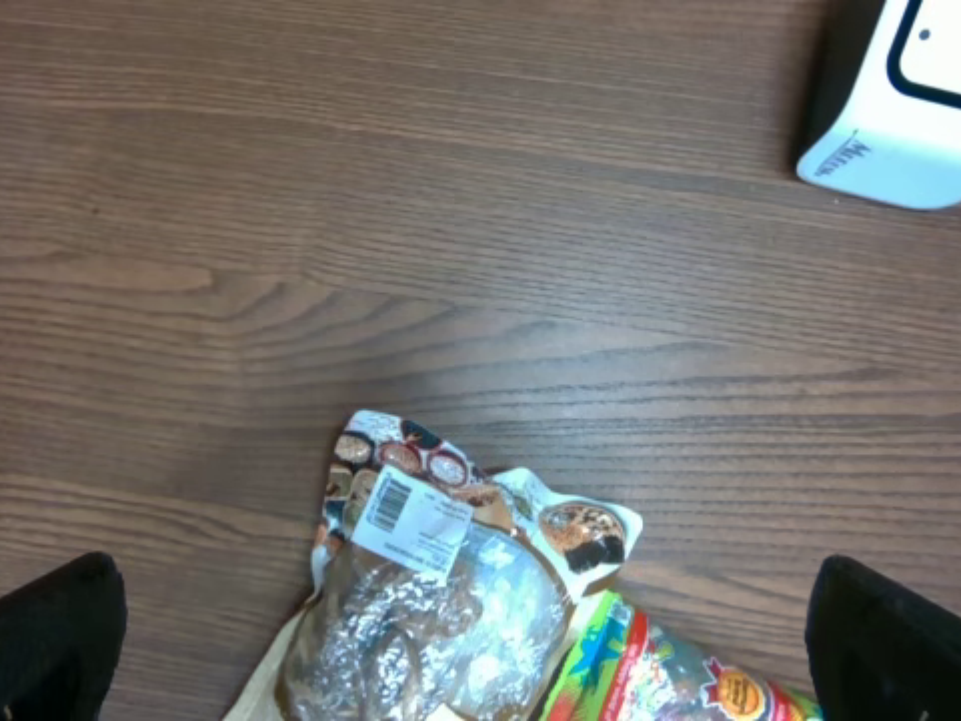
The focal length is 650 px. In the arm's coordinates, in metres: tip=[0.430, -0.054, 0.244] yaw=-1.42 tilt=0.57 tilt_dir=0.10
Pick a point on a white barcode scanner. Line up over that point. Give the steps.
White barcode scanner: at (945, 69)
Where the gripper would land: (440, 483)
Error right in the image ≈ 0.229 m
Error up in the image ≈ 0.193 m
Image right, in the arm's axes = (cos(yaw), sin(yaw)) = (cos(-1.42), sin(-1.42)) = (0.150, -0.989)
Image up, in the arm's axes = (-sin(yaw), cos(yaw)) = (0.989, 0.150)
Move = error right × image right + error up × image up = 0.229 × (0.150, -0.989) + 0.193 × (0.989, 0.150) = (0.225, -0.198) m
Target = tip + move = (0.430, -0.054) + (0.225, -0.198) = (0.655, -0.252) m
Distance to move = √(0.225² + (-0.198)²) = 0.300 m
Already lined up (within 0.02 m)? 0.300 ≥ 0.02, so no
